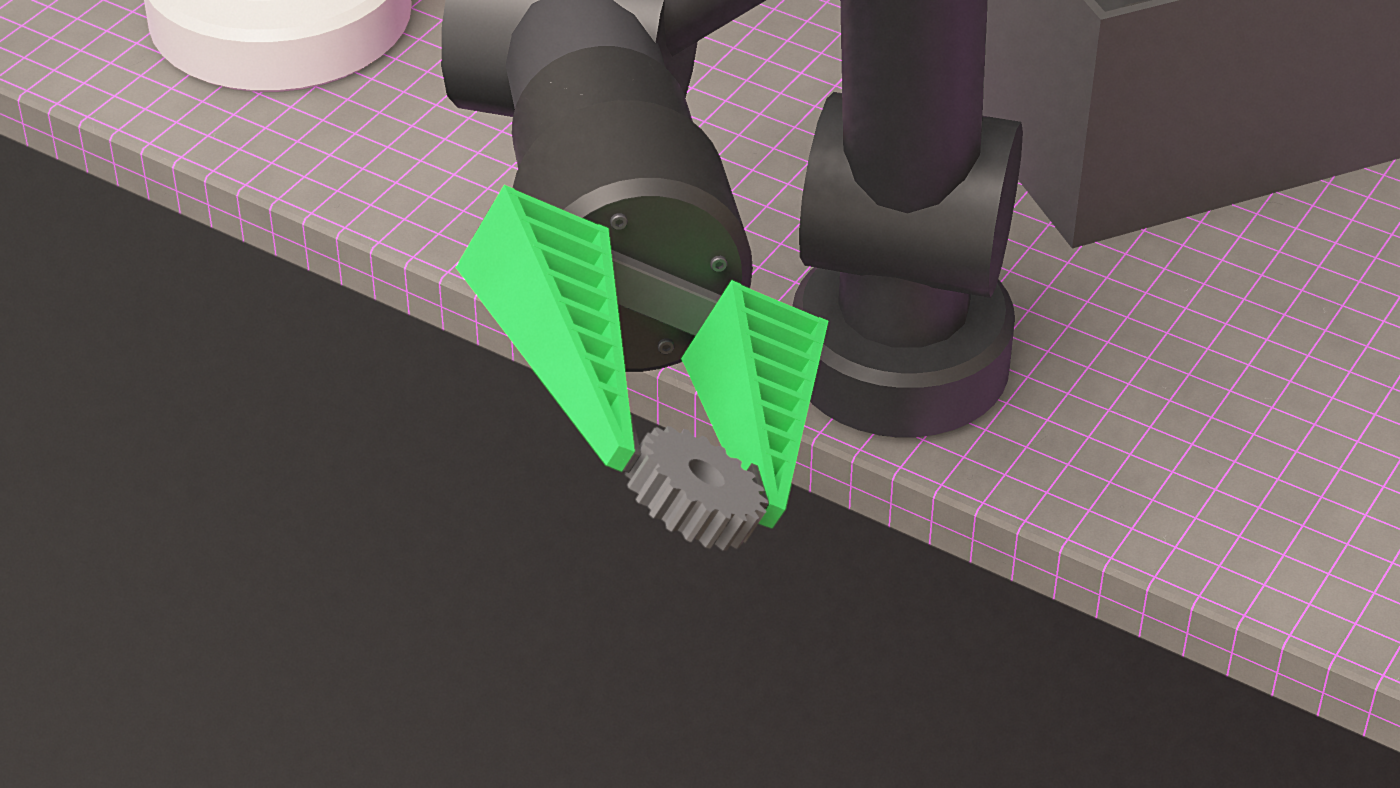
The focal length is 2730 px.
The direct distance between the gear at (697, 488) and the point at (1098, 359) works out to 0.45 metres.
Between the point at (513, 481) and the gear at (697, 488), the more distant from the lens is the point at (513, 481).
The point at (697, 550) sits 2.23 metres from the camera.
